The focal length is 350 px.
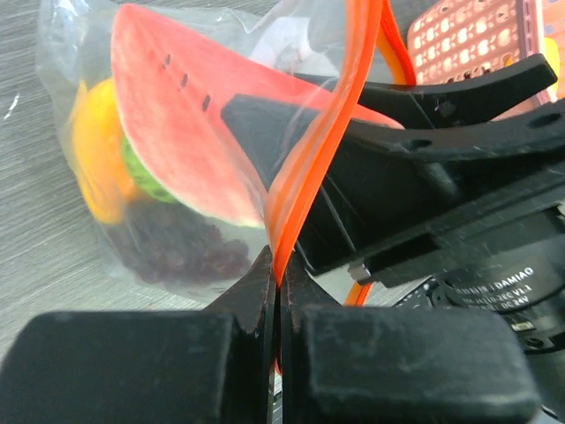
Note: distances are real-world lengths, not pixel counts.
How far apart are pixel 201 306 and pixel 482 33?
0.396m

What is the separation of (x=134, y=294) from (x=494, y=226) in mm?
313

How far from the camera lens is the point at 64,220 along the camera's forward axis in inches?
11.97

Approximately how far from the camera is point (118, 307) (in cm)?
32.3

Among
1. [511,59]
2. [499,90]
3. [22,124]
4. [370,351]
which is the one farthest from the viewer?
[511,59]

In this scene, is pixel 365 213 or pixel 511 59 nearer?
pixel 365 213

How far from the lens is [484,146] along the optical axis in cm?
9.5

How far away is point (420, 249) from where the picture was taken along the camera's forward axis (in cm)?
12.8

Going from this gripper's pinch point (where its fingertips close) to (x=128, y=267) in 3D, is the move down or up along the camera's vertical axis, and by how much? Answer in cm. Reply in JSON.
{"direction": "down", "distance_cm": 3.3}

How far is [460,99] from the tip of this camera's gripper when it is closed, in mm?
105

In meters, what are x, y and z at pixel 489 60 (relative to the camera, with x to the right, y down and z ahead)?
(0.206, -0.153, 0.341)

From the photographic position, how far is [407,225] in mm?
121

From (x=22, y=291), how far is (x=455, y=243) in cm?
33.6

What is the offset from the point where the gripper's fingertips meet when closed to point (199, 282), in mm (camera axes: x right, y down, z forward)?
(-79, 50, 189)

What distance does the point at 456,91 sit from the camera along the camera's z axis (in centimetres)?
15.0

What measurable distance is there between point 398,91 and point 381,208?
0.065 meters

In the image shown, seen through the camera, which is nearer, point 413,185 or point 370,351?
point 370,351

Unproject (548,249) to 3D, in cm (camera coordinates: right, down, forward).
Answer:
(9.9, 1.3, 12.7)

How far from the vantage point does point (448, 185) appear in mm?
109

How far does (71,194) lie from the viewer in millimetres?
306

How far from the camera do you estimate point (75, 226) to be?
0.307 meters

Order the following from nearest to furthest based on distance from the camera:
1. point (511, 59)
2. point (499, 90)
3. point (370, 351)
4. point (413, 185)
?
point (370, 351), point (413, 185), point (499, 90), point (511, 59)

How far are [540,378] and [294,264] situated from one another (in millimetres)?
121

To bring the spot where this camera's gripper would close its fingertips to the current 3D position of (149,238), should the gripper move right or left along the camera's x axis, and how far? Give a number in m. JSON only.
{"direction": "left", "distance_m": 0.119}

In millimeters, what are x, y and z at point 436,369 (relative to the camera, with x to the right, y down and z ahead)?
(14, 14, 31)

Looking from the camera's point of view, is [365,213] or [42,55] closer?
[365,213]

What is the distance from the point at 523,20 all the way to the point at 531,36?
0.015 m
